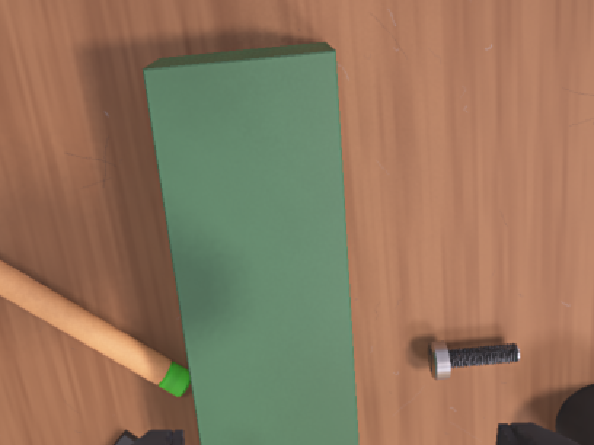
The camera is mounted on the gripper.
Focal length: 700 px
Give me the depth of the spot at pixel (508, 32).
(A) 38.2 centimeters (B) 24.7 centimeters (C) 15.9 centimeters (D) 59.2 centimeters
(B) 24.7 centimeters
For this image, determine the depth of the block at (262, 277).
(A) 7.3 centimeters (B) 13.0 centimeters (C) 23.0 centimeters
(C) 23.0 centimeters
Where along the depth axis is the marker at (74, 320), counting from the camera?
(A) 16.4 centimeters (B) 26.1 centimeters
(B) 26.1 centimeters
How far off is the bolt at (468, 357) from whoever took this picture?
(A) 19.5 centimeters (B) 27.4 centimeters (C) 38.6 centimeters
(B) 27.4 centimeters
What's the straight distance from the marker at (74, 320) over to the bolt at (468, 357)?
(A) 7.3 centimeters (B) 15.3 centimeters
(B) 15.3 centimeters
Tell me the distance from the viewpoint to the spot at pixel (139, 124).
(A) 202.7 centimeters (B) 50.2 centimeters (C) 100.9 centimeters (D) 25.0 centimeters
(D) 25.0 centimeters
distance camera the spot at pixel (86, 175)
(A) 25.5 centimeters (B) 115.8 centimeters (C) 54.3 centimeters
(A) 25.5 centimeters
